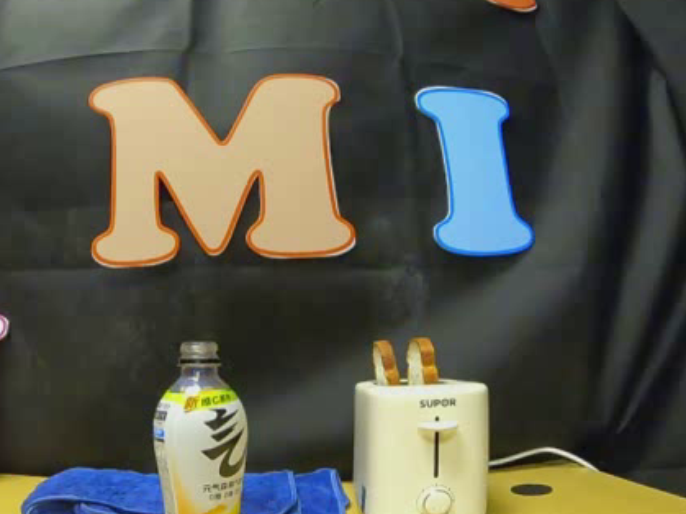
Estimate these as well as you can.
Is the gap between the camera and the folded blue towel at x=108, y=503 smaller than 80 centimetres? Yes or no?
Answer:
Yes.
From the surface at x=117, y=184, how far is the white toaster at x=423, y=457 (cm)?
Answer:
54.9
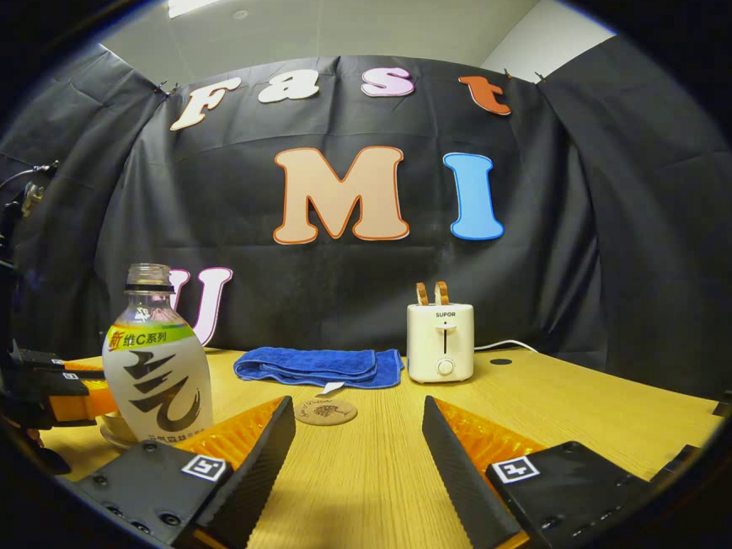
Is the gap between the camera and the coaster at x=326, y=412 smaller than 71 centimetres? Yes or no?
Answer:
Yes.
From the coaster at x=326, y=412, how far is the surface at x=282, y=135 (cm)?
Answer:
84.2
